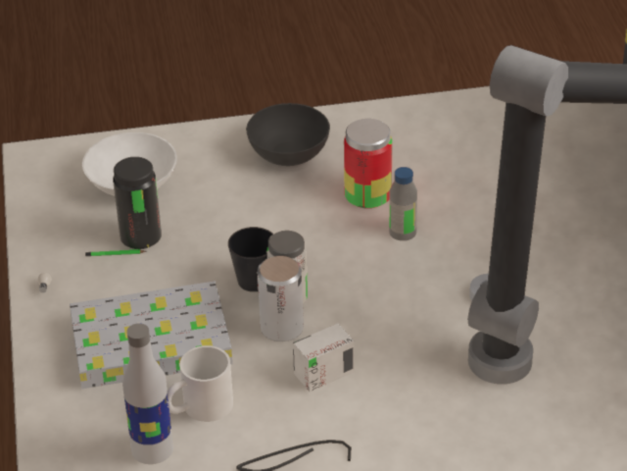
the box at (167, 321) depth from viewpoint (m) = 2.6
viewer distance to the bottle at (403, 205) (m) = 2.7
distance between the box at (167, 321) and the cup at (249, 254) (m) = 0.2
